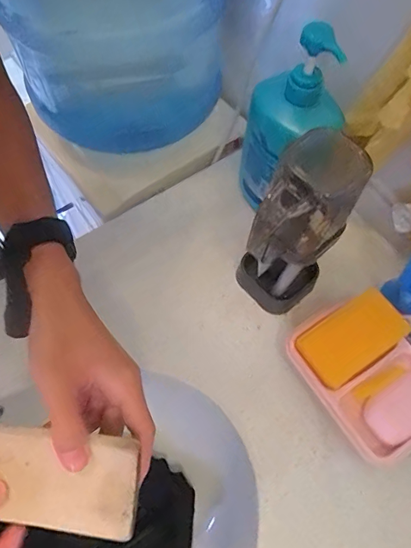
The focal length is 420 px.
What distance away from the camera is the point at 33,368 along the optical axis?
28.7 centimetres

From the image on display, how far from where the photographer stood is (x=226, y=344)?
19.57 inches

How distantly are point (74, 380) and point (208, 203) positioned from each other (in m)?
0.34

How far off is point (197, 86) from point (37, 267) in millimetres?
333

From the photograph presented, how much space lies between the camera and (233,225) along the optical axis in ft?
1.80

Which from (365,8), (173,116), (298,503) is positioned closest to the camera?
(298,503)

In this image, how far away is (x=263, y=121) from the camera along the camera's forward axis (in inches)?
17.87

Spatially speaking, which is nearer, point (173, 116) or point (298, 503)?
point (298, 503)

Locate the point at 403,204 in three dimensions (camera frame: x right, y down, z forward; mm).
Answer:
(220, -78, 471)

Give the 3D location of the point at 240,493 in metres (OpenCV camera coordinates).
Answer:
(0.042, 0.265, 0.510)

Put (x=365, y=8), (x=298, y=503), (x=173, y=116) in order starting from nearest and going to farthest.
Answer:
(x=298, y=503) → (x=365, y=8) → (x=173, y=116)

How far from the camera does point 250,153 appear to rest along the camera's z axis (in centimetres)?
50.8

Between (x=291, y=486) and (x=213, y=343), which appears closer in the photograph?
(x=291, y=486)

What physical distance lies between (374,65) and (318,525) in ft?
1.56

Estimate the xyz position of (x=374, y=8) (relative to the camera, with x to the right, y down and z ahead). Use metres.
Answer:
(0.180, -0.283, 0.451)

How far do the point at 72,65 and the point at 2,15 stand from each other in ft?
0.25

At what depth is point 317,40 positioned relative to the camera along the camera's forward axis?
38.0 centimetres

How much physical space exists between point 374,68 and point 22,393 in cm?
52.5

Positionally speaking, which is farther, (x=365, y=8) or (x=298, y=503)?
(x=365, y=8)

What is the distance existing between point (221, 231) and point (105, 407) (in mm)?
290

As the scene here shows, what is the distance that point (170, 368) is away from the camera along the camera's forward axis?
50.1cm

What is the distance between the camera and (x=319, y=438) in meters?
0.44

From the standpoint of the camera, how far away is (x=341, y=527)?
41.1cm
